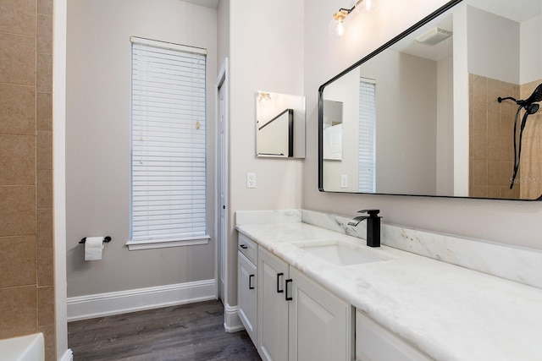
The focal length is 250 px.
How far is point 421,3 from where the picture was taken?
117cm

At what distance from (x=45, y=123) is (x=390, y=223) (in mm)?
1863

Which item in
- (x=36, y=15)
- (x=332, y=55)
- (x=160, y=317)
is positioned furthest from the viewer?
(x=160, y=317)

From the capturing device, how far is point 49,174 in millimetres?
1264

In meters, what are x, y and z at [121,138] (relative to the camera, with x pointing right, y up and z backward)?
(-1.39, 0.40, -2.31)

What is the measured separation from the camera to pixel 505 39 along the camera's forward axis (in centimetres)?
88

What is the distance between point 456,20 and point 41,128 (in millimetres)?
1975

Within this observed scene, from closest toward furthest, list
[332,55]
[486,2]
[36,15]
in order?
[486,2] < [36,15] < [332,55]

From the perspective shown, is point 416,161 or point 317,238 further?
point 317,238

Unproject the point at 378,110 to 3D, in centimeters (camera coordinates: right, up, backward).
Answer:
(61, 40, -141)

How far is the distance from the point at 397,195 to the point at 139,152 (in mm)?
2240

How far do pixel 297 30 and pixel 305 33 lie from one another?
7cm

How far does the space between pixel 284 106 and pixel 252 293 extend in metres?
1.49

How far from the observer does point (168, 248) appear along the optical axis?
2.46 m

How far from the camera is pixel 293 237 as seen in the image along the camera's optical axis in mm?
1487

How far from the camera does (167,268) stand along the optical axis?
8.04ft

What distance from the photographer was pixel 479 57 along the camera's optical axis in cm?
94

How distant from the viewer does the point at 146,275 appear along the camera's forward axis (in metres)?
2.38

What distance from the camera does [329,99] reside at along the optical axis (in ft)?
6.04

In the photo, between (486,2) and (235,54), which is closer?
(486,2)

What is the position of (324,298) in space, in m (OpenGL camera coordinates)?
(0.19, -0.41, -0.87)

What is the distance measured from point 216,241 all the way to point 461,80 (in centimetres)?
232

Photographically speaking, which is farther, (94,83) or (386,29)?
(94,83)
